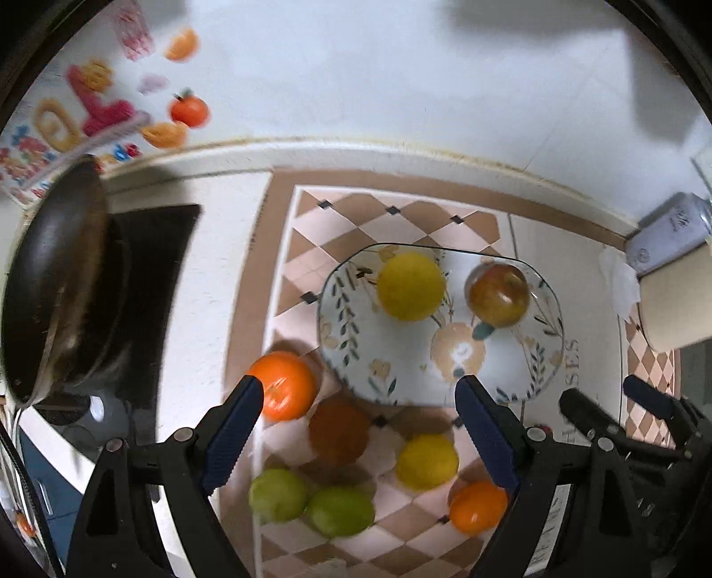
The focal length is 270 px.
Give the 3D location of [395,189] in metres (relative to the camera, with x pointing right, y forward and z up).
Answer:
(0.047, 0.323, 0.142)

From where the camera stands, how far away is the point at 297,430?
9.57 inches

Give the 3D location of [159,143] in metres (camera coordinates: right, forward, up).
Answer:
(-0.285, 0.263, 0.227)

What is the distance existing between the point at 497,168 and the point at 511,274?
6.53 inches

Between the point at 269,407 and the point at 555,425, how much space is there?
0.326m

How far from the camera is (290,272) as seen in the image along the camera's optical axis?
28.8 centimetres

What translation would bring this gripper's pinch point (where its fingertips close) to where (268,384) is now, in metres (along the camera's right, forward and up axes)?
(-0.074, 0.079, -0.034)

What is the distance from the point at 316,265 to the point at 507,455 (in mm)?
258

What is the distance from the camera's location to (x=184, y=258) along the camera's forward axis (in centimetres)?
28.9

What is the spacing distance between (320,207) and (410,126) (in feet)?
0.481

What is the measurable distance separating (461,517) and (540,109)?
42.7 cm

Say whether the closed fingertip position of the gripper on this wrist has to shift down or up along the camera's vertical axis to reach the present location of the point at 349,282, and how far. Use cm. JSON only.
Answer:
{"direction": "up", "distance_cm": 5.4}

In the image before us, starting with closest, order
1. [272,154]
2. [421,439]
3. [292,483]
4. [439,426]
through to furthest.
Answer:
[292,483]
[421,439]
[439,426]
[272,154]

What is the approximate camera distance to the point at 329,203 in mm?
314

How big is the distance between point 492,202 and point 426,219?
0.110 metres

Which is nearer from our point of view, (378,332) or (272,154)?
(378,332)

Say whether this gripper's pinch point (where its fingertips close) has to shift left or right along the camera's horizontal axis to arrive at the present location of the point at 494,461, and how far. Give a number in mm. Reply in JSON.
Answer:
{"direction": "right", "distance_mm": 46}

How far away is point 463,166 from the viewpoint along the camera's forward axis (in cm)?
29.7

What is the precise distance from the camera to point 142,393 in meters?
0.237

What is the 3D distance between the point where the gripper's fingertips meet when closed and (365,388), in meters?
0.113

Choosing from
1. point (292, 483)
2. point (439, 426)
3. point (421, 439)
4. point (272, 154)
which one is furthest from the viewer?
point (272, 154)

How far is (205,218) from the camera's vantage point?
306 millimetres

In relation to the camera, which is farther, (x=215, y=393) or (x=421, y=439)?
(x=215, y=393)

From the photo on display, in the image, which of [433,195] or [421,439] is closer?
[421,439]

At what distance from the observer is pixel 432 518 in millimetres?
217

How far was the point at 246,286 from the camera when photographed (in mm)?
281

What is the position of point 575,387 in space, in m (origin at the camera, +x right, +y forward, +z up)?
(0.283, 0.259, -0.112)
